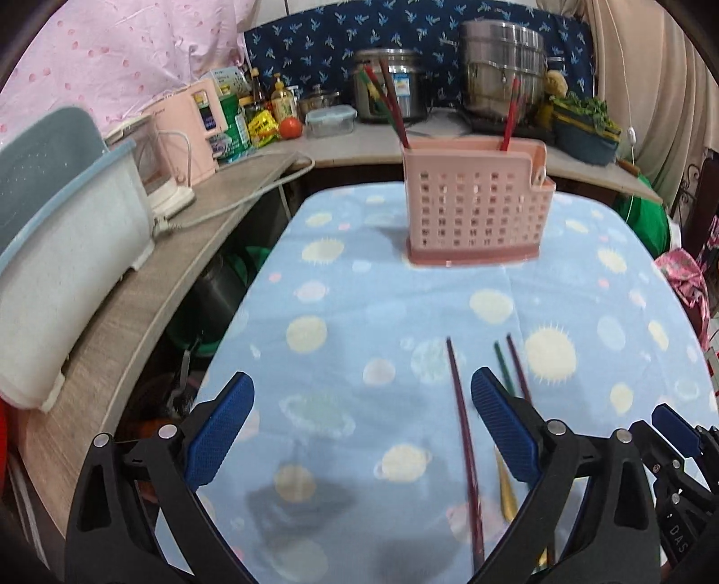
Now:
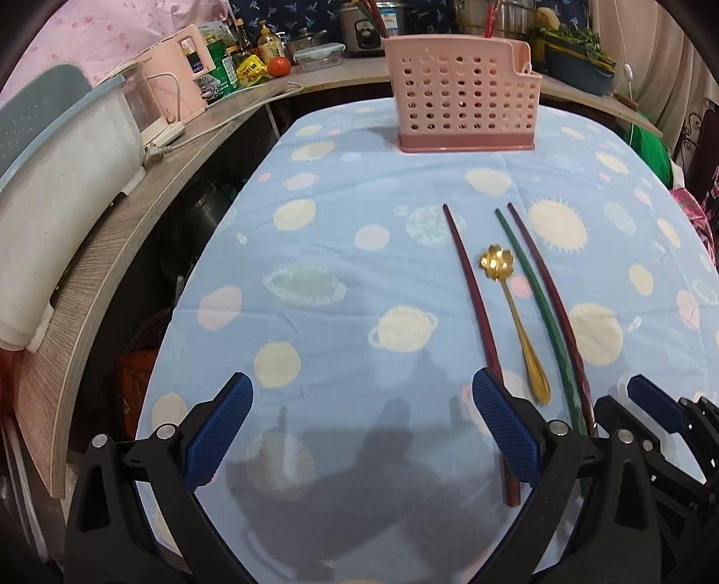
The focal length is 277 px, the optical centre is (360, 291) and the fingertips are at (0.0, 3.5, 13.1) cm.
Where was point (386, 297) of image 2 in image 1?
[390, 434]
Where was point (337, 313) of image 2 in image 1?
[346, 445]
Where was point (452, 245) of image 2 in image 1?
[451, 384]
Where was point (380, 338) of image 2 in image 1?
[383, 470]
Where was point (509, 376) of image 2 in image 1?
[486, 501]
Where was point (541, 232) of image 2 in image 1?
[534, 366]
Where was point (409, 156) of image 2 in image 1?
[417, 271]
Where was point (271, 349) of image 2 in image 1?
[289, 469]
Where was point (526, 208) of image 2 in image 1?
[523, 338]
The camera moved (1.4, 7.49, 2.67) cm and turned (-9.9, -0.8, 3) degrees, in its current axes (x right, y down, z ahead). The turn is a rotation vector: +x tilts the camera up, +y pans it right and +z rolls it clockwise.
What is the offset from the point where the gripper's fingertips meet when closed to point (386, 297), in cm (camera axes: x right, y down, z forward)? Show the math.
Match in image 1: (390, 434)
Lens distortion: too large to triangulate
Depth by eye ≈ 19.5 cm
Right of the camera = (x - centre x) · depth / focal length = (386 - 360) · 19.5 / 277 = 1.8 cm
Down from the camera = (y - centre y) · depth / focal length = (297 - 291) · 19.5 / 277 = 0.4 cm
Offset = (right, down, depth) - fingertips = (1.8, 0.4, 19.5) - (0.0, 3.5, 13.1) = (1.8, -3.1, 6.4) cm
Between the fingers? no
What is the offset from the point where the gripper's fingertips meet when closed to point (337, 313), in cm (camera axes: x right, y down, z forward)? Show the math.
Match in image 1: (346, 445)
Lens distortion: too large to triangulate
Depth by eye ≈ 19.4 cm
Right of the camera = (x - centre x) · depth / focal length = (337 - 360) · 19.4 / 277 = -1.6 cm
Down from the camera = (y - centre y) · depth / focal length = (313 - 291) · 19.4 / 277 = 1.5 cm
Offset = (right, down, depth) - fingertips = (-1.6, 1.5, 19.4) - (0.0, 3.5, 13.1) = (-1.6, -2.0, 6.3) cm
Between the fingers? no
